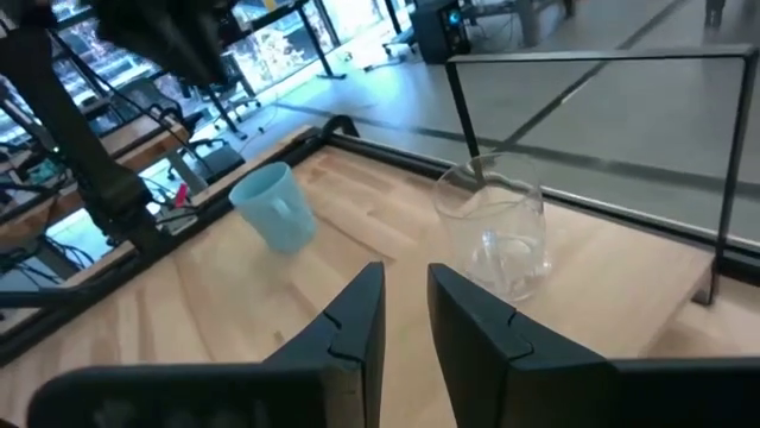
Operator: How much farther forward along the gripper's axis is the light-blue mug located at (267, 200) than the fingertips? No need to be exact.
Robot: 36 cm along the approach axis.
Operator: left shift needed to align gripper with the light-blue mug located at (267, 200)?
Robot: Yes
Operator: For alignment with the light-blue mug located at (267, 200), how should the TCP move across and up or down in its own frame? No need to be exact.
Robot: Move the gripper 15 cm to the left and 10 cm down.
